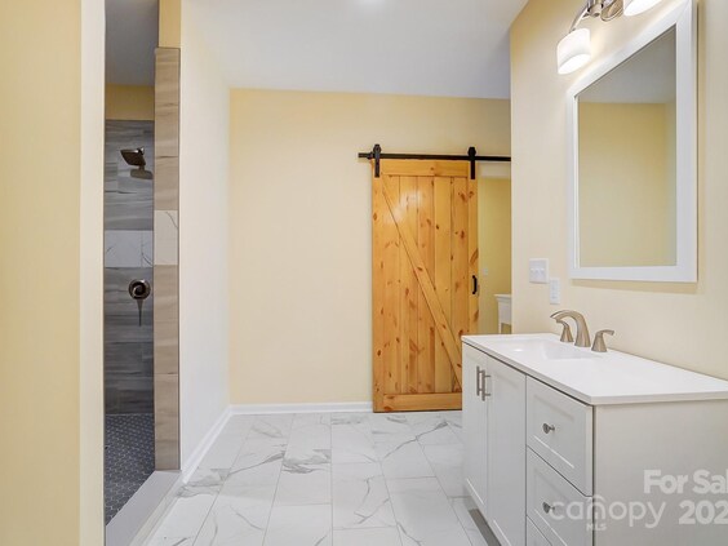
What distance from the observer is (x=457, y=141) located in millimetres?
3194

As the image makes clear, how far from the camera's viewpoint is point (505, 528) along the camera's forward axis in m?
1.36

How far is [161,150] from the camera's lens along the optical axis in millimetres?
1936

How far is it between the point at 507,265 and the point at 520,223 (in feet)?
5.98

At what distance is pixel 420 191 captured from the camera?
3.11 metres

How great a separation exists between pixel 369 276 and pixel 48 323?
230 cm

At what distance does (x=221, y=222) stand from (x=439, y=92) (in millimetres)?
2137

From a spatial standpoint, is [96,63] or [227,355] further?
[227,355]

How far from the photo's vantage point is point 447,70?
2750 millimetres

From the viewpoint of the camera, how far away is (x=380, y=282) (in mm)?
3063

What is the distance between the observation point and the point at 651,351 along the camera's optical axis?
1260mm

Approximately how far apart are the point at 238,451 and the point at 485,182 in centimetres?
352

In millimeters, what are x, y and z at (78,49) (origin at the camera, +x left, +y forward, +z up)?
(838, 1049, 654)

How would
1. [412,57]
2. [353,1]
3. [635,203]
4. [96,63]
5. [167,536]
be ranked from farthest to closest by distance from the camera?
[412,57], [353,1], [167,536], [635,203], [96,63]

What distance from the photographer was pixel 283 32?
2.31 metres

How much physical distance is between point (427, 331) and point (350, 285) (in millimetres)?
777

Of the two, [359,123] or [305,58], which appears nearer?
[305,58]

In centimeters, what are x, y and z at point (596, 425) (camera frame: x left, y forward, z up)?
(-58, 90, -38)

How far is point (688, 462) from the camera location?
92 centimetres

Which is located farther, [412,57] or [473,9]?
[412,57]

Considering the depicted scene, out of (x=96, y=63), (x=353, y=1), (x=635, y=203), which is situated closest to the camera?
(x=96, y=63)

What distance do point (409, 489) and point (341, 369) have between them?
1.28 meters

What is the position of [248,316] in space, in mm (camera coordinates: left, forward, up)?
(981, 3038, -371)
